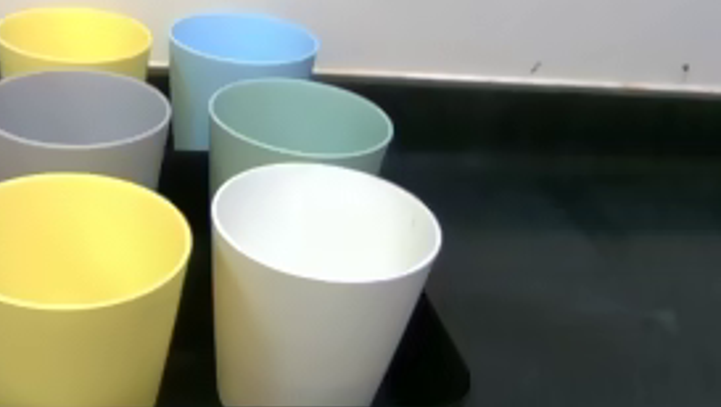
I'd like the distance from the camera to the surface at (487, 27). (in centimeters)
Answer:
Maybe 54 cm.
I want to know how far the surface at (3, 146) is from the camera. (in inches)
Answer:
Roughly 12 in.
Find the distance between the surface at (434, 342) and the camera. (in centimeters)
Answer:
The camera is 33 cm from the surface at (434, 342).
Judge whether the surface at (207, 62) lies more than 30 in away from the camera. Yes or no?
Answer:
no
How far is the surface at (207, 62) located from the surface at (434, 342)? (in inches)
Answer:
7 in
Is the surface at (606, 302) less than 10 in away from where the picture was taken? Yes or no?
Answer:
no
